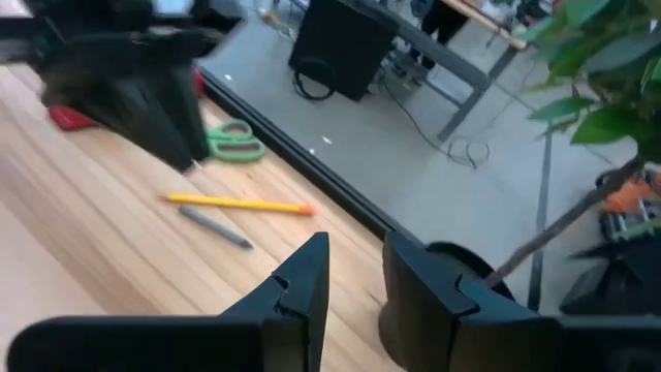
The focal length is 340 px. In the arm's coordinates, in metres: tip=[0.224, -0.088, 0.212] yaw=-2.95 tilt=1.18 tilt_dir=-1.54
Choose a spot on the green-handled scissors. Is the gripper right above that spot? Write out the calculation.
Green-handled scissors: at (237, 142)
Spot straight below the gripper: below the picture
Gap right in the picture ≈ -0.060 m
Gap up in the picture ≈ 0.297 m
Picture right, in the arm's axes = (cos(yaw), sin(yaw)) = (cos(-2.95), sin(-2.95)) = (-0.982, -0.190)
Picture up, in the arm's axes = (-sin(yaw), cos(yaw)) = (0.190, -0.982)
Move = gap right · picture right + gap up · picture up = -0.060 · (-0.982, -0.190) + 0.297 · (0.190, -0.982) = (0.115, -0.280) m
New position = tip + move = (0.224, -0.088) + (0.115, -0.280) = (0.339, -0.368) m
Length of the move = √(0.115² + (-0.280)²) = 0.303 m
Lined up (within 0.02 m)? 0.303 ≥ 0.02, so no
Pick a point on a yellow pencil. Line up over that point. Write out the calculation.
Yellow pencil: at (240, 203)
Spot straight below the gripper: below the picture
Gap right in the picture ≈ -0.036 m
Gap up in the picture ≈ 0.202 m
Picture right, in the arm's axes = (cos(yaw), sin(yaw)) = (cos(-2.95), sin(-2.95)) = (-0.982, -0.190)
Picture up, in the arm's axes = (-sin(yaw), cos(yaw)) = (0.190, -0.982)
Move = gap right · picture right + gap up · picture up = -0.036 · (-0.982, -0.190) + 0.202 · (0.190, -0.982) = (0.074, -0.192) m
New position = tip + move = (0.224, -0.088) + (0.074, -0.192) = (0.298, -0.280) m
Length of the move = √(0.074² + (-0.192)²) = 0.206 m
Lined up before moving (within 0.02 m)? 0.206 ≥ 0.02, so no
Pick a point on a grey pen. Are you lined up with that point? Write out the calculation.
Grey pen: at (215, 226)
Spot straight below the gripper: below the picture
Gap right in the picture ≈ -0.055 m
Gap up in the picture ≈ 0.161 m
Picture right, in the arm's axes = (cos(yaw), sin(yaw)) = (cos(-2.95), sin(-2.95)) = (-0.982, -0.190)
Picture up, in the arm's axes = (-sin(yaw), cos(yaw)) = (0.190, -0.982)
Move = gap right · picture right + gap up · picture up = -0.055 · (-0.982, -0.190) + 0.161 · (0.190, -0.982) = (0.085, -0.148) m
New position = tip + move = (0.224, -0.088) + (0.085, -0.148) = (0.309, -0.236) m
Length of the move = √(0.085² + (-0.148)²) = 0.171 m
Lined up (within 0.02 m)? 0.171 ≥ 0.02, so no
